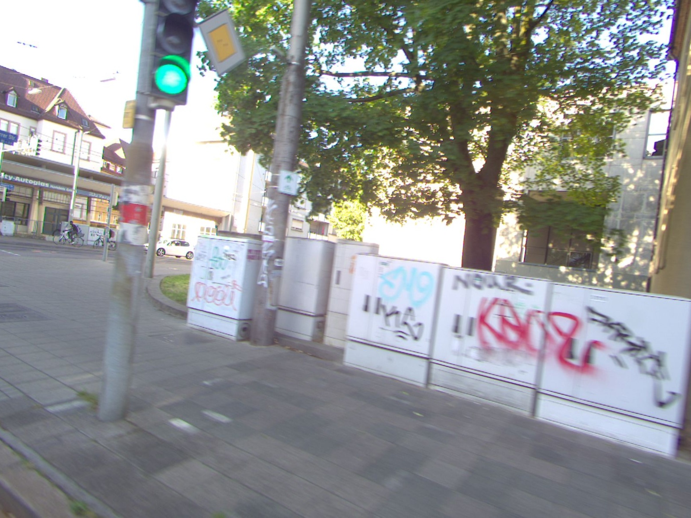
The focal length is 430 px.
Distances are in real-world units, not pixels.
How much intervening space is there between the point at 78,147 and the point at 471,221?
61334 mm

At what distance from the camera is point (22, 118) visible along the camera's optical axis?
5251 cm

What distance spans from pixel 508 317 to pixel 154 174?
352 centimetres

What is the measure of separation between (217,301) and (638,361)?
5.25 metres

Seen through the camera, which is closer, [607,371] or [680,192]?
[607,371]

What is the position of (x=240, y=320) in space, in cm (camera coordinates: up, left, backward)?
(-85, 149, -612)

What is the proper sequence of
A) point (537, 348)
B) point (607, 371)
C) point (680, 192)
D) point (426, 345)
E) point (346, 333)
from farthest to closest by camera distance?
point (680, 192)
point (346, 333)
point (426, 345)
point (537, 348)
point (607, 371)

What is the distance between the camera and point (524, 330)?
4.26 metres

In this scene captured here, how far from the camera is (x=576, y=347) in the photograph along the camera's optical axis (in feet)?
12.9

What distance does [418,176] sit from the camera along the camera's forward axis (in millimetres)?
7615

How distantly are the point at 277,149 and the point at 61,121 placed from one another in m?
60.2

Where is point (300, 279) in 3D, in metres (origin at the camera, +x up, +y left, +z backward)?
(-0.30, 0.66, -6.39)

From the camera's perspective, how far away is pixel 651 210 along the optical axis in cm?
1999

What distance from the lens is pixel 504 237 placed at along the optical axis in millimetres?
23831

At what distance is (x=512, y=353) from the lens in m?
4.31

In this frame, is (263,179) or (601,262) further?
(263,179)

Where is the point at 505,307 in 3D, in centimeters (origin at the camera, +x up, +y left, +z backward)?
(-49, -168, -437)

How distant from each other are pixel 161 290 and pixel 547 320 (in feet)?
29.0

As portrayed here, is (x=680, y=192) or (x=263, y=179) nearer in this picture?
(x=680, y=192)

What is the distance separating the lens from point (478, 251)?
9.01 m

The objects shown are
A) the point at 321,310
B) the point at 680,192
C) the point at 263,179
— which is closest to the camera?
the point at 321,310

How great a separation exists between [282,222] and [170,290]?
19.4 ft

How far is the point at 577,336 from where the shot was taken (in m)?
4.00
